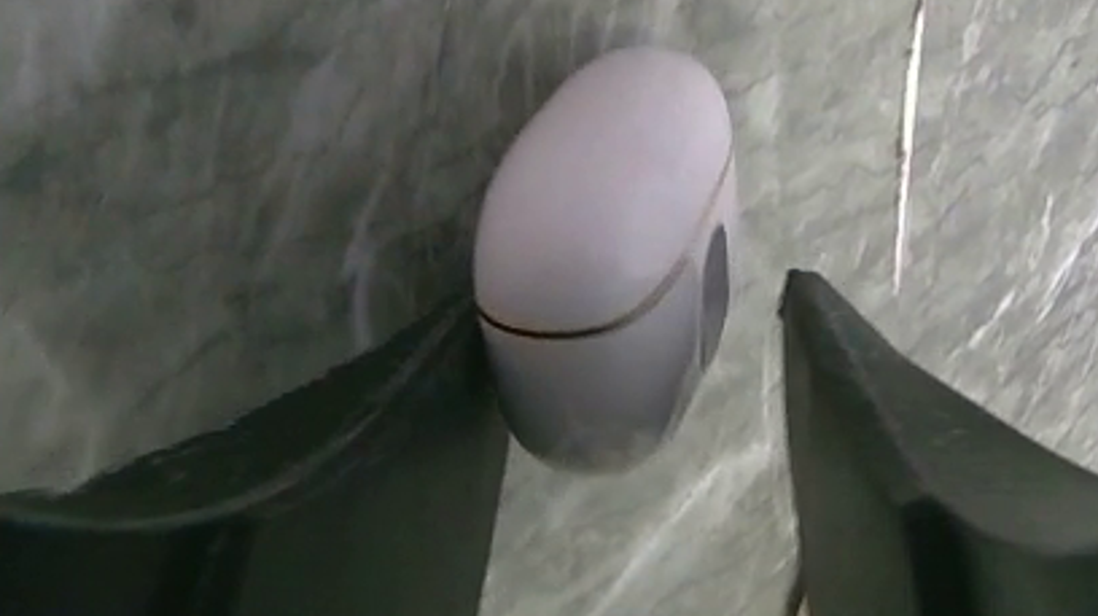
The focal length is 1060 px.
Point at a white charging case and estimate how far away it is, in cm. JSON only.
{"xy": [604, 229], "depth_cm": 11.9}
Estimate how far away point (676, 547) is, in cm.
20.1
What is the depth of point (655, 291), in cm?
12.1
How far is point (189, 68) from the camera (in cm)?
11.5
